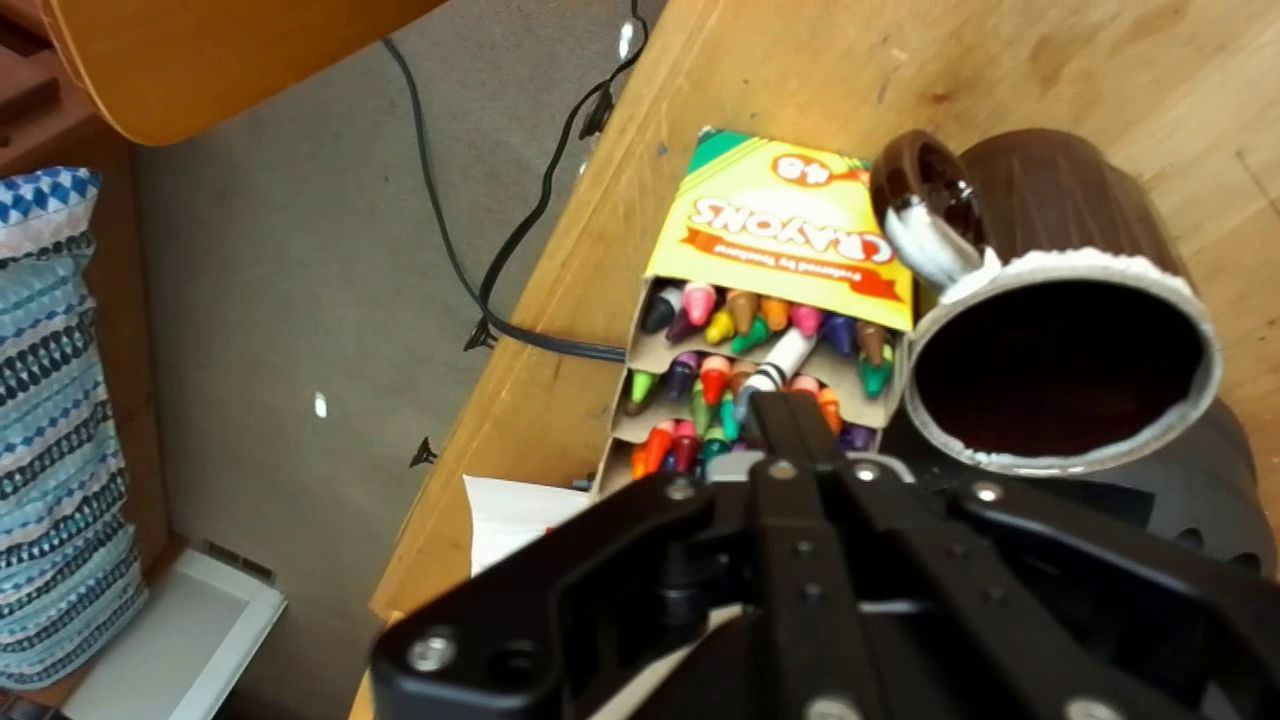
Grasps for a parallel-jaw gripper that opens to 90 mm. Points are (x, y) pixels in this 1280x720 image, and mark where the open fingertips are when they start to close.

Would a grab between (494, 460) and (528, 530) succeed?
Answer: No

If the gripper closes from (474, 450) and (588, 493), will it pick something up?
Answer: Yes

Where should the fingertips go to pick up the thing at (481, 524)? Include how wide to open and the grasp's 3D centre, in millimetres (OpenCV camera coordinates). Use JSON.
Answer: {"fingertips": [[463, 469], [563, 519]], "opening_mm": 68, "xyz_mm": [-81, 81, 452]}

